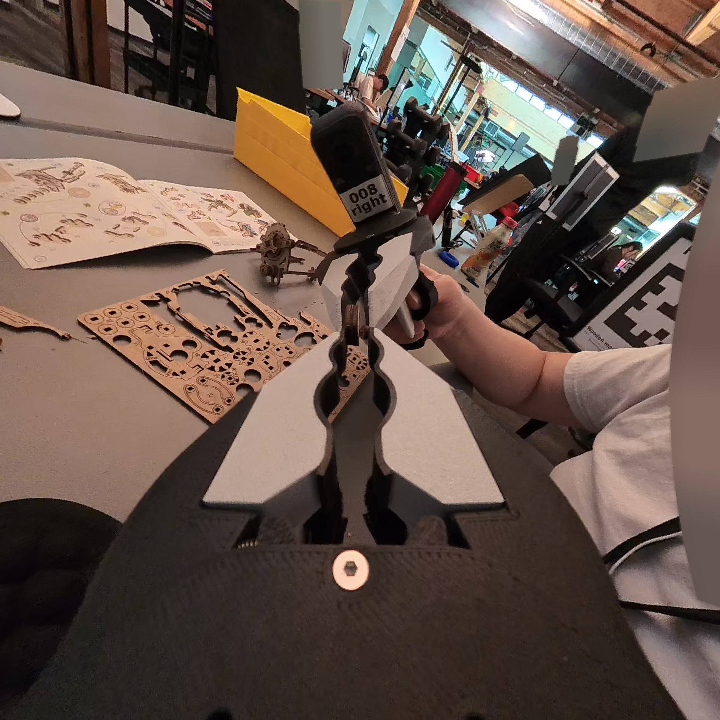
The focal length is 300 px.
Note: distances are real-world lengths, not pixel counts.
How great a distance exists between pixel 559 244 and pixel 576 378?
1826 millimetres

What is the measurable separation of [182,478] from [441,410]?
68 mm

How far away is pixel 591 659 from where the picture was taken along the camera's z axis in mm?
41

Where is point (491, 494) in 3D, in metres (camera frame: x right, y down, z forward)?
(0.028, 0.029, 0.065)

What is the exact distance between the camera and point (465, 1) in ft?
15.224

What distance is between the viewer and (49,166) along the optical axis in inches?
11.04

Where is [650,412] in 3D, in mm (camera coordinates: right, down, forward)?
(280, 51, 291)

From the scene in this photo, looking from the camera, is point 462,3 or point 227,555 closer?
point 227,555

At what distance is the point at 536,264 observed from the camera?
1.855 metres

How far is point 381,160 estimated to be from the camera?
0.778 ft

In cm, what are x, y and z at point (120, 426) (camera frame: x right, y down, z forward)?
(-13.9, 3.8, 17.5)

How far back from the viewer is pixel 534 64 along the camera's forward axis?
473.9 centimetres

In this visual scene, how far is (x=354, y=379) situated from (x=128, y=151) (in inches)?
16.98

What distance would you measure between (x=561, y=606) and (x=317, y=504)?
0.050m

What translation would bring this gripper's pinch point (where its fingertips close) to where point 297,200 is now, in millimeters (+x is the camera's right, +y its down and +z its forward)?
(-114, -277, 399)

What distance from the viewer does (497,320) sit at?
231.8 centimetres

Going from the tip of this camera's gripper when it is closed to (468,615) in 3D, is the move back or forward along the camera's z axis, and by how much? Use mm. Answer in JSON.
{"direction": "back", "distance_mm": 108}

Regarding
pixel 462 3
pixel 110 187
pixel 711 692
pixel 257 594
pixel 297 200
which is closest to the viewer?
pixel 257 594

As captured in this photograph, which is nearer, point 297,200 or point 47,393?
point 47,393

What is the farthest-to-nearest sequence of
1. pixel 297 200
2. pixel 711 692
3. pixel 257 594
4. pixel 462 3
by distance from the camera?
1. pixel 462 3
2. pixel 297 200
3. pixel 711 692
4. pixel 257 594

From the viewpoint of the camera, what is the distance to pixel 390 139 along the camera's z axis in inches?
43.05

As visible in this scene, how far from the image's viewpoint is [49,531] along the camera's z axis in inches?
4.76

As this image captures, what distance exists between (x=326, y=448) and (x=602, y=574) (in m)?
0.058

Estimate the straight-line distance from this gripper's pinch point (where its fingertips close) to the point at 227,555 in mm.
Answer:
114

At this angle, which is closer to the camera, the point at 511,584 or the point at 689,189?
the point at 511,584

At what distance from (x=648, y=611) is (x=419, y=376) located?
0.248m

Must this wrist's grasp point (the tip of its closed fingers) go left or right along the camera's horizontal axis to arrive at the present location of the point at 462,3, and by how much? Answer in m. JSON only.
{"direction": "right", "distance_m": 1.579}
